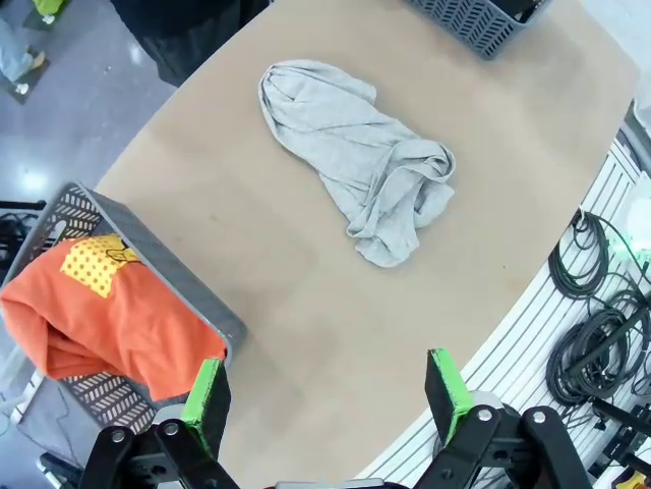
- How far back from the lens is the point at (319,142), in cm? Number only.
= 46.8
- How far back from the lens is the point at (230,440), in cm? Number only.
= 48.4
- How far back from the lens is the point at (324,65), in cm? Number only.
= 45.7
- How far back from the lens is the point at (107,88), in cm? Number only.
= 140.0
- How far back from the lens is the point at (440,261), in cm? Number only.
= 49.5
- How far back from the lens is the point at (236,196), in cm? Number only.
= 49.7
